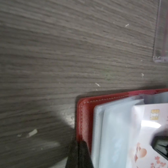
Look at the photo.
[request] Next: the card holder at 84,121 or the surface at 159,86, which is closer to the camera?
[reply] The card holder at 84,121 is nearer.
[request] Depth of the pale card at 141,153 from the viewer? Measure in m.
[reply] The pale card at 141,153 sits about 0.125m away.
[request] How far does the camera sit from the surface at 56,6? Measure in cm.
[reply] The camera is 7.0cm from the surface at 56,6.
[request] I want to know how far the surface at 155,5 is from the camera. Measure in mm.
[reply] Its depth is about 117mm.
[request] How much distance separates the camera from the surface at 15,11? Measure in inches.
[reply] Close to 2.3in.
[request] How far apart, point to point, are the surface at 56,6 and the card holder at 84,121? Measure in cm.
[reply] Around 8.1cm.
